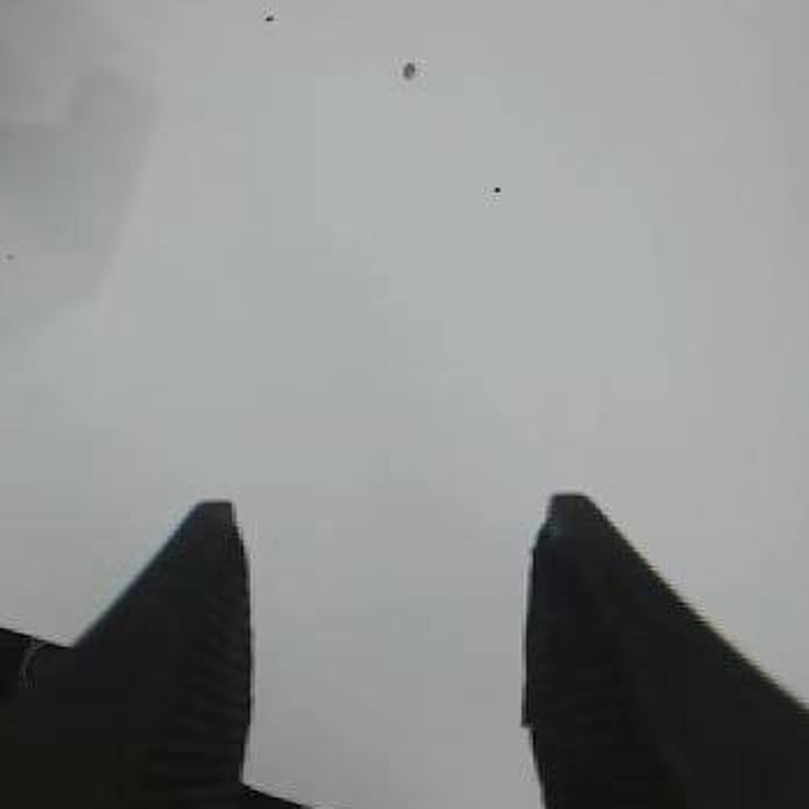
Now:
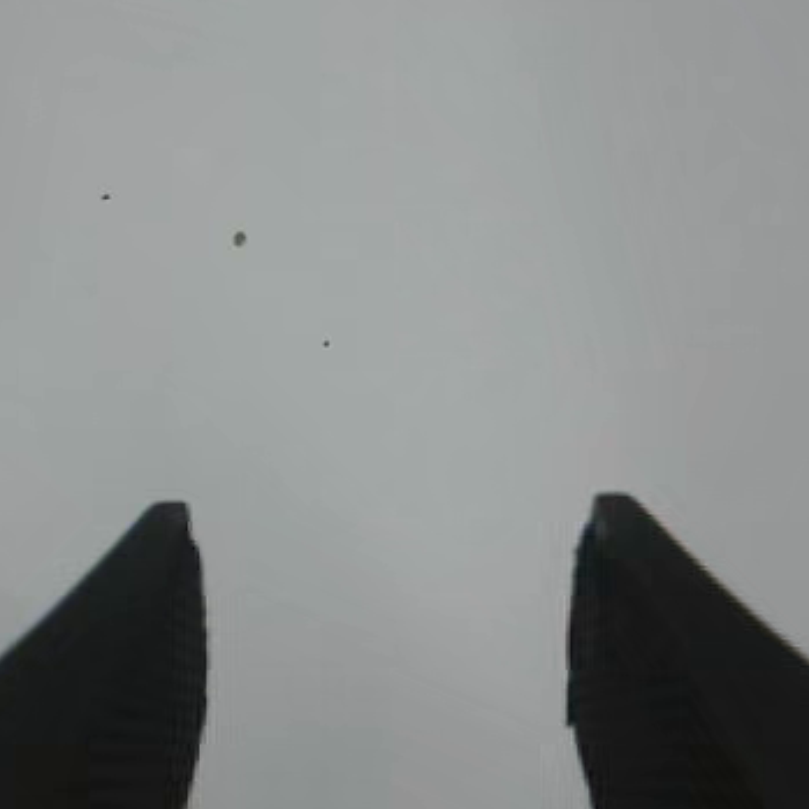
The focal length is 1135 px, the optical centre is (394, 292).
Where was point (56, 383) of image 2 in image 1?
[211, 213]
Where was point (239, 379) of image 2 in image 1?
[402, 221]
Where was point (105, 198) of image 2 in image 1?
[268, 21]
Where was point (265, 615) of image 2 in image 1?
[418, 469]
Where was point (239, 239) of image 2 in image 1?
[409, 71]
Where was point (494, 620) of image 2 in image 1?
[664, 495]
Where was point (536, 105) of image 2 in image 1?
out of view
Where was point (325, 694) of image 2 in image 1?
[478, 555]
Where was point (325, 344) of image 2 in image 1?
[495, 189]
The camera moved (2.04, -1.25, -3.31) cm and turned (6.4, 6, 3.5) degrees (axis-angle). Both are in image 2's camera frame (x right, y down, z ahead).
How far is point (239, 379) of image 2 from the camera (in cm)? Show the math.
Same point in image 1: (402, 221)
Lens distortion: small
With the camera's turn undone = (402, 221) rotated by (-6.4, -6, -3.5) degrees = (282, 351)
Shift in x = 282 - 239 = 43 px
Pixels from centre = 282 - 394 = -112 px
Depth = (focal length * move right - pixels from centre * move ahead) / shift = (1135 * 2.04 - (-112) * (-3.31)) / 43 = (2315.4 - 370.72) / 43 = 1944.68 / 43 = 45.2 cm
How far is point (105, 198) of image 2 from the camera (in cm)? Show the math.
Same point in image 1: (268, 21)
Lens distortion: small
With the camera's turn undone = (268, 21) rotated by (-6.4, -6, -3.5) degrees = (137, 160)
Shift in y = 160 - 198 = -38 px
Pixels from centre = 160 - 292 = -132 px
Depth = (focal length * move down - pixels from centre * move ahead) / shift = (1135 * (-1.25) - (-132) * (-3.31)) / (-38) = (-1418.75 - 436.92) / (-38) = -1855.67 / (-38) = 48.8 cm
